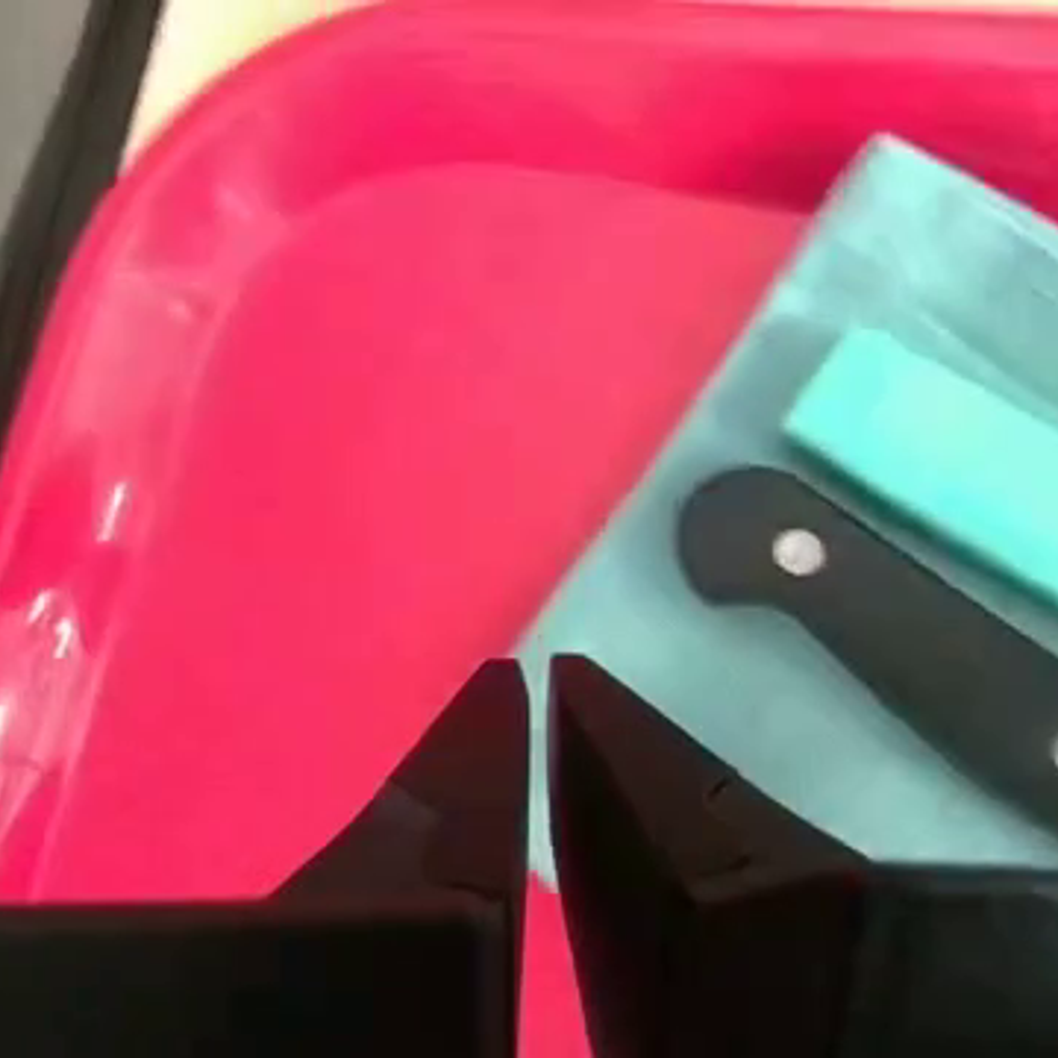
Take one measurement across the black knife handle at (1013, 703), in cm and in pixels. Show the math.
Physical size ≈ 1.8 cm
Endpoints: (965, 775), (1047, 653)
Size in the image = √((1047 − 965)² + (775 − 653)²) = 147 px
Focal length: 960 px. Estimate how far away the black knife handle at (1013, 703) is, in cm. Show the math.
Distance = focal length × physical size ÷ size in the image = 960 × 1.8 ÷ 147 = 11.8 cm
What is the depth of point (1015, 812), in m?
0.12
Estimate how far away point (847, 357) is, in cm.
12.8
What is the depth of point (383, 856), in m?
0.06
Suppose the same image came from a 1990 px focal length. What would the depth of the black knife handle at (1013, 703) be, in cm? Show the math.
Distance = focal length × physical size ÷ size in the image = 1990 × 1.8 ÷ 147 = 24.4 cm
